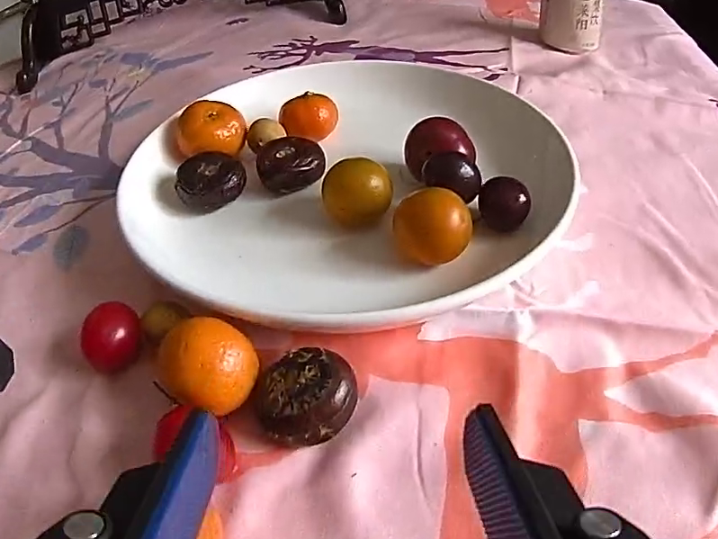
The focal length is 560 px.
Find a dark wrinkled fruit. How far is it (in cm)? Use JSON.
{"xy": [306, 393], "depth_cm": 20.0}
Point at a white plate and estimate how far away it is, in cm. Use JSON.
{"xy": [262, 266], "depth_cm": 27.5}
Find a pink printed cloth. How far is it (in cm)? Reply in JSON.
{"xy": [713, 320], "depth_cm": 22.8}
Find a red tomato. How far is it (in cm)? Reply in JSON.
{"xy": [111, 335], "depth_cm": 22.9}
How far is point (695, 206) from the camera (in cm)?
29.0
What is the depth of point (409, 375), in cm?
22.9
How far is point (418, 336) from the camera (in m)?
0.246
